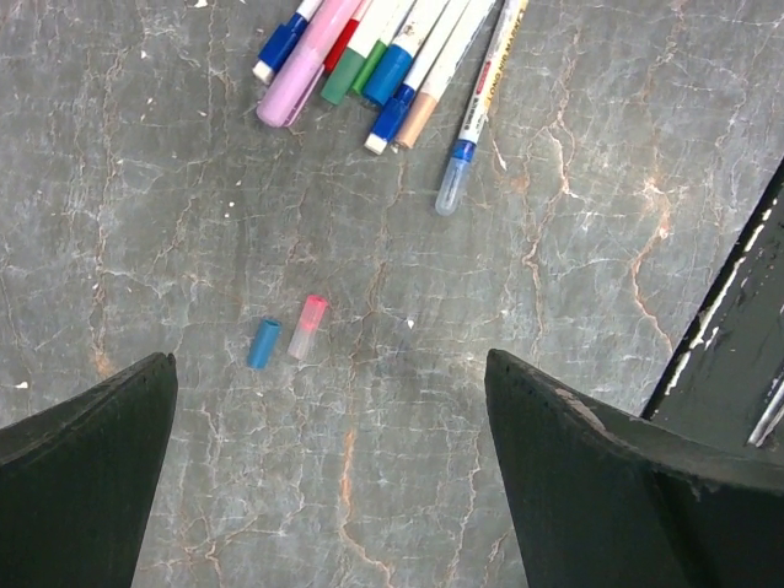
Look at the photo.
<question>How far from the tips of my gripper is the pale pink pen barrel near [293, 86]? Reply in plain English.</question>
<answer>I estimate 19.6 cm.</answer>
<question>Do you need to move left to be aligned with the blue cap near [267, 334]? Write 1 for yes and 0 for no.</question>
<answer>1</answer>
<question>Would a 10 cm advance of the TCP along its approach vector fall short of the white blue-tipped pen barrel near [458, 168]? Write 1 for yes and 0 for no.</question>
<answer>1</answer>
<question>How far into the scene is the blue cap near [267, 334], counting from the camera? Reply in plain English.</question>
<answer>It's 32.5 cm away.</answer>
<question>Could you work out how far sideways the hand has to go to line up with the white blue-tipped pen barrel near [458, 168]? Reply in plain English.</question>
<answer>About 7.4 cm to the right, I think.</answer>
